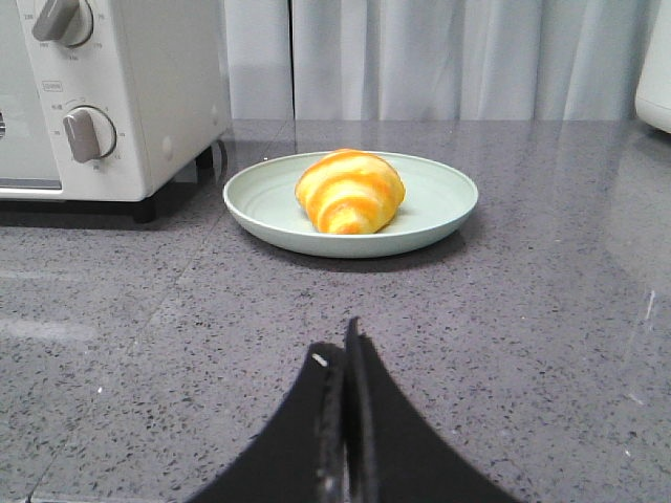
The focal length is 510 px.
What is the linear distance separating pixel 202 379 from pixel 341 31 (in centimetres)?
58.4

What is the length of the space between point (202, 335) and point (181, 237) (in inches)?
5.16

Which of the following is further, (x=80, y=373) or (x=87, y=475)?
(x=80, y=373)

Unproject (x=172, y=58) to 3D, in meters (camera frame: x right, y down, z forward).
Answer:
(-0.128, -0.145, 0.415)

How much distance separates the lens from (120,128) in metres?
0.356

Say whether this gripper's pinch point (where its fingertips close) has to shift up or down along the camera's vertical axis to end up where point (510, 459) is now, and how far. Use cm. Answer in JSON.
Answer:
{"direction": "down", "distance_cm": 5.3}

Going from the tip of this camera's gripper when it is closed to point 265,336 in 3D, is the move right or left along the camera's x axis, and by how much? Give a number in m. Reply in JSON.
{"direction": "left", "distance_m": 0.038}

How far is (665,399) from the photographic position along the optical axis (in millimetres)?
230

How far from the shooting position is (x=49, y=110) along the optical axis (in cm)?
35.3

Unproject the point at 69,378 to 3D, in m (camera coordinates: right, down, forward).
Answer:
(-0.124, 0.066, 0.246)

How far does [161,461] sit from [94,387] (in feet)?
0.201

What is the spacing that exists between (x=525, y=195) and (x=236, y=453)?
35.5 centimetres

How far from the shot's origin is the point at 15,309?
0.300 m

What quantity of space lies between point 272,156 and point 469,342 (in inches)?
14.78

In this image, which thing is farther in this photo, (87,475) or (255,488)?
(87,475)

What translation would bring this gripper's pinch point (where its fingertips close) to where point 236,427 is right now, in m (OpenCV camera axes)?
(-0.043, 0.047, 0.101)

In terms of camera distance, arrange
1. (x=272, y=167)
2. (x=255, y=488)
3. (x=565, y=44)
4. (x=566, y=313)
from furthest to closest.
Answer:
(x=565, y=44)
(x=272, y=167)
(x=566, y=313)
(x=255, y=488)

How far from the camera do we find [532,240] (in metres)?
0.379

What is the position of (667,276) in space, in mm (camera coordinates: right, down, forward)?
(211, 23, 328)

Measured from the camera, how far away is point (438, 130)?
27.01 inches

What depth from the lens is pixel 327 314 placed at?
292 millimetres

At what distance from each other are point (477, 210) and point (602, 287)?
0.136 meters

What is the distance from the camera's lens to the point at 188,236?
38.9 cm

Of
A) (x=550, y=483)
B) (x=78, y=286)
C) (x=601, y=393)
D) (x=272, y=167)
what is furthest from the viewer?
(x=272, y=167)

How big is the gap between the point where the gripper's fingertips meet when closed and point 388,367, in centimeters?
14.0

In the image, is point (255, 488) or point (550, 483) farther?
point (550, 483)

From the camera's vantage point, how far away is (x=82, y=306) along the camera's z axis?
303 mm
